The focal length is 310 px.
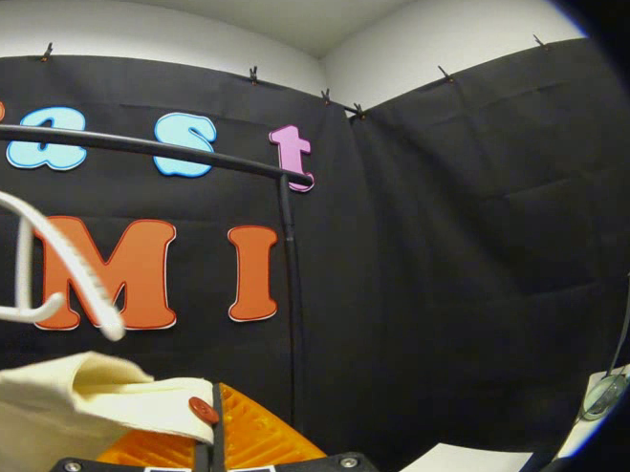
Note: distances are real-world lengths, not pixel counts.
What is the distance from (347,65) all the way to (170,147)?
7.970 feet

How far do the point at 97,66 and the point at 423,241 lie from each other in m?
1.433

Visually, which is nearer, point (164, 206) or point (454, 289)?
point (164, 206)

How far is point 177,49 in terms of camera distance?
1481 mm

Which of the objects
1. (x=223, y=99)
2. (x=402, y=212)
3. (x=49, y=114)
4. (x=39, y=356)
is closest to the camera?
(x=39, y=356)

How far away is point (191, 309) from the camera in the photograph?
749mm

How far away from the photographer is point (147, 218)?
2.404 ft

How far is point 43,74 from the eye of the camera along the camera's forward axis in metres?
0.583

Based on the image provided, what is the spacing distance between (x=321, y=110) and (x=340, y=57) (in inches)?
55.33

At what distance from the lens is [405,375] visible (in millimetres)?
1088

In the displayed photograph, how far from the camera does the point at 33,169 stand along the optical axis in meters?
0.545

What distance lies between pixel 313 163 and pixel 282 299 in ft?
2.009

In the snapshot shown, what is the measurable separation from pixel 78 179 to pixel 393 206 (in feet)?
3.887

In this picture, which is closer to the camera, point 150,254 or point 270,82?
point 150,254

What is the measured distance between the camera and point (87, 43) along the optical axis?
1051 millimetres

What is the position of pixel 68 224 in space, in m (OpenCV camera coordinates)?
(-0.604, -0.041, 0.582)

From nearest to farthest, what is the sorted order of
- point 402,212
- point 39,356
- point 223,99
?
point 39,356, point 223,99, point 402,212

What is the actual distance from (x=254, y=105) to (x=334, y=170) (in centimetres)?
43.8

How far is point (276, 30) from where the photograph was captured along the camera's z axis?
2018mm

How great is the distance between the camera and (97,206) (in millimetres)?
649

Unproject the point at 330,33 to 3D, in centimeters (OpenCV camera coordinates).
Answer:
(33.4, -194.1, 213.4)

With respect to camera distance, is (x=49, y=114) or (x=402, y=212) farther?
(x=402, y=212)

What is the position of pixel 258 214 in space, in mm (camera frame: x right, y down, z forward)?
(-178, -78, 967)
